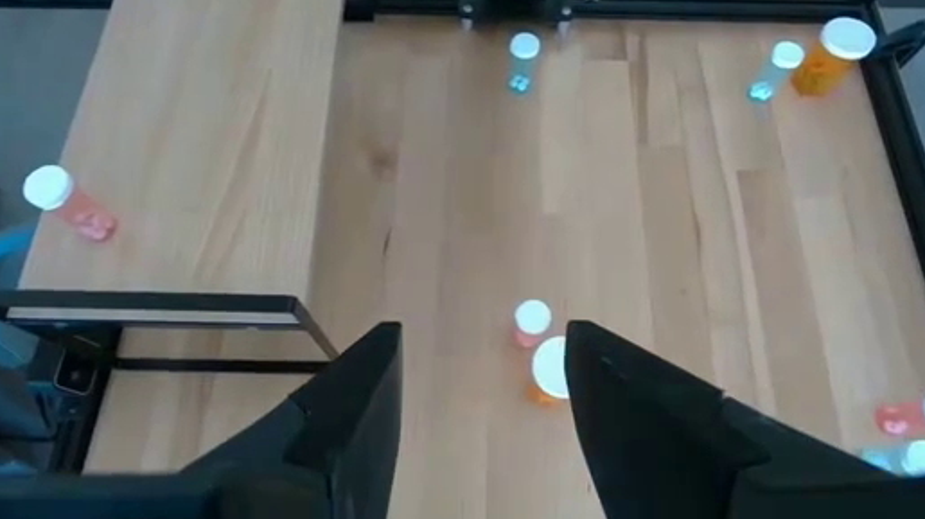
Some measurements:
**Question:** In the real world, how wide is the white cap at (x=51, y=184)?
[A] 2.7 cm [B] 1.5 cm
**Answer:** A

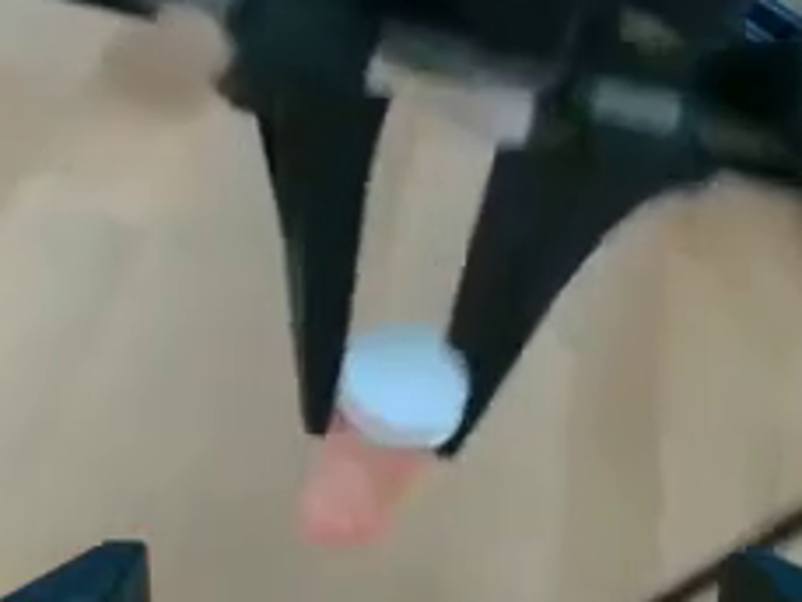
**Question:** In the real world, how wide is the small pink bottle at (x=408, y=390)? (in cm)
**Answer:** 2.2 cm.

